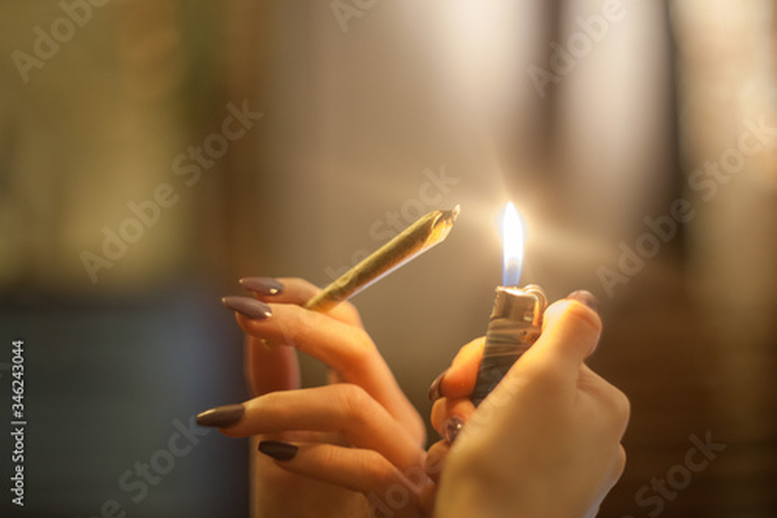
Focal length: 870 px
Q1. For a 20 mm opening, is the flame at x=512, y=246 narrow enough?
A. Yes B. No
A1. A. Yes

Q2. What length does the flame at x=512, y=246 have?
A. 191 mm B. 32 mm C. 59 mm D. 106 mm
A2. B. 32 mm

Q3. What's the depth to the flame at x=512, y=246?
A. 2158 mm B. 1168 mm C. 342 mm D. 632 mm
A3. C. 342 mm

Q4. Quick one: depth of the lighter?
A. 333 mm B. 1025 mm C. 585 mm
A4. A. 333 mm

